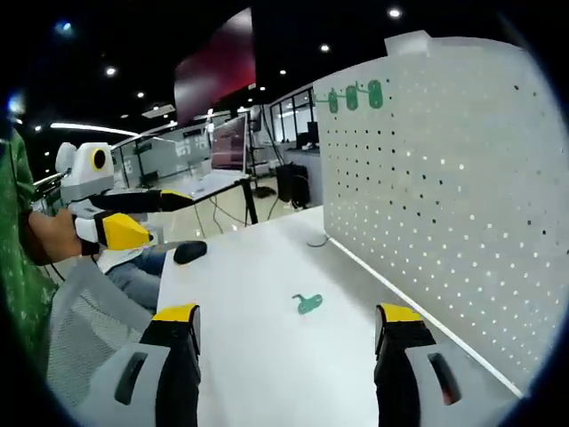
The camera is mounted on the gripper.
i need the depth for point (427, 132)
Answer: 0.16 metres
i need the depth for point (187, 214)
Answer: 3.10 metres
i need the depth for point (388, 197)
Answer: 0.25 metres
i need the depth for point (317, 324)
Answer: 0.25 metres
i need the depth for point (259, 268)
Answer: 0.39 metres
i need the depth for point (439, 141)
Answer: 0.15 metres
